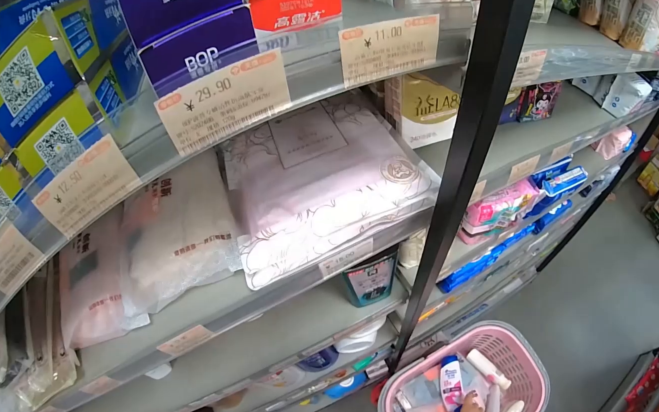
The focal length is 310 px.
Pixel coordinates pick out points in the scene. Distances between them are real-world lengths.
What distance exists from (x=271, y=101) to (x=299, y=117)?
0.716 ft

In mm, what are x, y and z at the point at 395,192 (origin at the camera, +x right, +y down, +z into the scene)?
(55, -12, 253)

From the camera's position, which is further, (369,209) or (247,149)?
(247,149)

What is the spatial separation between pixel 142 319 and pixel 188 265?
7.6 cm

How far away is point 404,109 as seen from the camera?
0.980 feet

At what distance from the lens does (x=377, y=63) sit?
0.139m

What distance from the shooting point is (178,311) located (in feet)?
0.826

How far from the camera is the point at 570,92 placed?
0.418m

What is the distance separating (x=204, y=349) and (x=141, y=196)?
0.937 ft

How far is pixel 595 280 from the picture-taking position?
3.501 feet

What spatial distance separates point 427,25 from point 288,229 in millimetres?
178

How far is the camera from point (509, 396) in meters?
0.655

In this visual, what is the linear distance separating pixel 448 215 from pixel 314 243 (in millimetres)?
116

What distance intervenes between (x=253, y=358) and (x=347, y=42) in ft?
1.570

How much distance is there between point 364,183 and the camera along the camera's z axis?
0.257m

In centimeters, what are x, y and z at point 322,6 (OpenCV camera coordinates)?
(-0.8, -10.1, 13.2)

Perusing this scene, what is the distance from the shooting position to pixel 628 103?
0.328 metres

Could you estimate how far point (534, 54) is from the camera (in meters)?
0.167

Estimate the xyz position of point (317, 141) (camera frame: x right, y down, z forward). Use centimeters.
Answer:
(-1.3, -6.5, 30.5)
